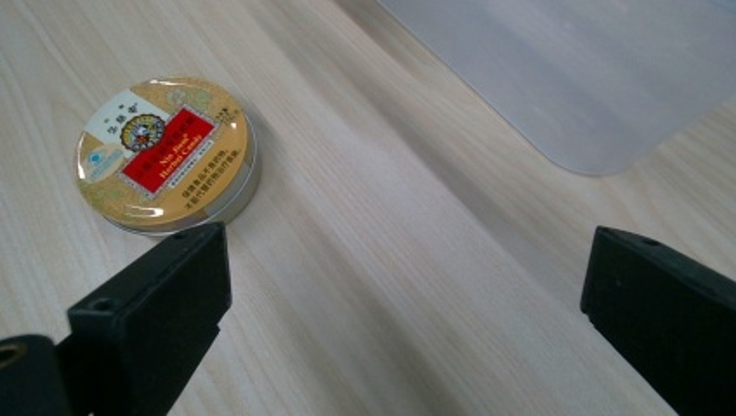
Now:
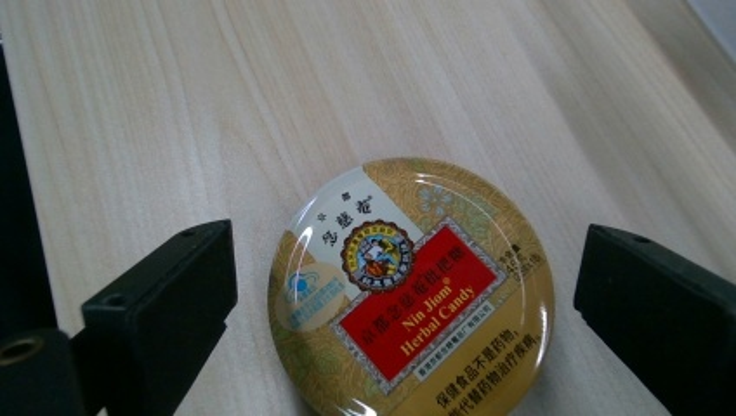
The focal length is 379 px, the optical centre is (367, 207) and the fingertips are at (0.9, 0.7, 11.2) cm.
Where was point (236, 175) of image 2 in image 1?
[66, 130]
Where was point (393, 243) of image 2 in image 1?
[152, 124]
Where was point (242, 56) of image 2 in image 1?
[62, 59]
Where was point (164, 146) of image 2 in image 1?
[9, 124]
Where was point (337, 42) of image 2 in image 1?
[130, 38]
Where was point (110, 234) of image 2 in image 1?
out of view
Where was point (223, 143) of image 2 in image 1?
[54, 113]
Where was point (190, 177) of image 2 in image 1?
[30, 137]
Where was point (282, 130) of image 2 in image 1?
[96, 97]
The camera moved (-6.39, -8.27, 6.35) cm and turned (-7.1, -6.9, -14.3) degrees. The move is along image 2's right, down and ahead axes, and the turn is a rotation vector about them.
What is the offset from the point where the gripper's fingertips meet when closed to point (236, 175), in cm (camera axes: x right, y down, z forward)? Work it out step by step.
Match in image 1: (66, 130)
Lens distortion: small
Without the rotation = (66, 130) rotated by (7.1, 6.9, 14.3) degrees = (155, 23)
Parallax in y = 23 − 175 = -152 px
Pixels from centre = 23 − 207 = -184 px
Depth = (focal length × move down − pixels from centre × move ahead) ÷ parallax = (379 × (-8.27) − (-184) × 6.35) ÷ (-152) = (-3134.33 − (-1168.4)) ÷ (-152) = -1965.93 ÷ (-152) = 12.9 cm
Right of the camera = (x − centre x) × depth ÷ focal length = (236 − 367) × 12.9 ÷ 379 = -4.5 cm
Down from the camera = (y − centre y) × depth ÷ focal length = (175 − 207) × 12.9 ÷ 379 = -1.1 cm
Offset = (right, down, depth) − fingertips = (-4.5, -1.1, 12.9) − (0.9, 0.7, 11.2) = (-5.4, -1.8, 1.7) cm
Is that point where the fingertips would close? no
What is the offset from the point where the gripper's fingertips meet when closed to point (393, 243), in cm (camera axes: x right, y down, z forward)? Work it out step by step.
Match in image 1: (152, 124)
Lens distortion: small
Without the rotation = (152, 124) rotated by (7.1, 6.9, 14.3) degrees = (233, 35)
Parallax in y = 35 − 243 = -208 px
Pixels from centre = 35 − 207 = -172 px
Depth = (focal length × move down − pixels from centre × move ahead) ÷ parallax = (379 × (-8.27) − (-172) × 6.35) ÷ (-208) = (-3134.33 − (-1092.2)) ÷ (-208) = -2042.13 ÷ (-208) = 9.8 cm
Right of the camera = (x − centre x) × depth ÷ focal length = (393 − 367) × 9.8 ÷ 379 = 0.7 cm
Down from the camera = (y − centre y) × depth ÷ focal length = (243 − 207) × 9.8 ÷ 379 = 0.9 cm
Offset = (right, down, depth) − fingertips = (0.7, 0.9, 9.8) − (0.9, 0.7, 11.2) = (-0.2, 0.2, -1.4) cm
Is that point where the fingertips would close? yes
